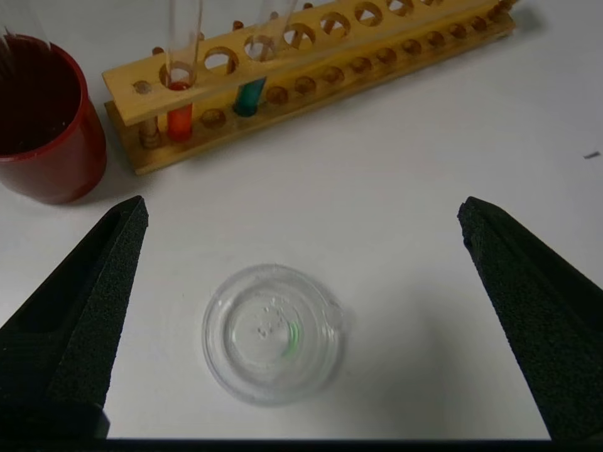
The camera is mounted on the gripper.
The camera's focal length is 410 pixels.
Question: Compared to the surface at (580,395), how much farther from the lens is the surface at (311,41) in m?
Answer: 0.205 metres

Question: What's the z-distance of the surface at (157,39) from the camera in m?
Answer: 0.347 metres

Question: Depth of the surface at (482,392) from the viewer in m?
Answer: 0.327 metres

Question: How much greater is the camera distance to the surface at (296,360) than to the surface at (537,255) in m?
Answer: 0.205 metres

Question: please estimate depth for the surface at (171,290)
[m]
Answer: 0.293 metres

Question: Please compute the straight-line distance between the surface at (482,392) and the surface at (157,39). [m]
Answer: 0.399 metres

Question: Now find how far the surface at (171,290) is from the surface at (311,41). [m]
Answer: 0.205 metres

